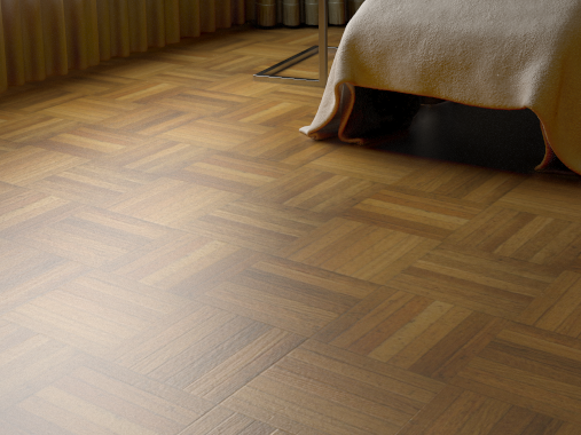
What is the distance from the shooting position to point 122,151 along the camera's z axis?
2830mm

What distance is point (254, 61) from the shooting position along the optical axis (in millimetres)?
3881

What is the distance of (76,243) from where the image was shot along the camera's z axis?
222 cm

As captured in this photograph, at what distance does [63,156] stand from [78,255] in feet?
2.35

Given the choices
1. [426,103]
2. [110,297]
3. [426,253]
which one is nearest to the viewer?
[110,297]

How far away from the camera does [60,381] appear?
1.68 m

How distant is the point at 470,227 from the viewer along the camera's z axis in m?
2.29

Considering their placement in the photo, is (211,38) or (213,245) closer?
(213,245)

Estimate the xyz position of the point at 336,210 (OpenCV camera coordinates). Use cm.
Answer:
(10, -2, 240)

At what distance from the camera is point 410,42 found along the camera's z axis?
2.63 m

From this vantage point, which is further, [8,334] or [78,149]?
[78,149]

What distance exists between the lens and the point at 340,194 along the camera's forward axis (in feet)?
8.19

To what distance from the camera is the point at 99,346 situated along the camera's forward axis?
1.79m

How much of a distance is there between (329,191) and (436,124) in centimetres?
67

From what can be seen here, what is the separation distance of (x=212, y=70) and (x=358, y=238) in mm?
1682

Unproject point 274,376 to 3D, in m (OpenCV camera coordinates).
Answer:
(-0.03, 0.26, 1.70)

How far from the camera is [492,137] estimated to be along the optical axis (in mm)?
2911

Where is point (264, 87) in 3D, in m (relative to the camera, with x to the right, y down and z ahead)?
(-0.09, -0.45, 3.49)

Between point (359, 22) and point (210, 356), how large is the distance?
4.18 ft

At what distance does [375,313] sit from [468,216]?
0.54 meters

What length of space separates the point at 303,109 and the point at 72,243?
47.2 inches

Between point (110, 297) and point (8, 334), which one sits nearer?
point (8, 334)

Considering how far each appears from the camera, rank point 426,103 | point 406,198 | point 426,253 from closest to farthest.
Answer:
1. point 426,253
2. point 406,198
3. point 426,103
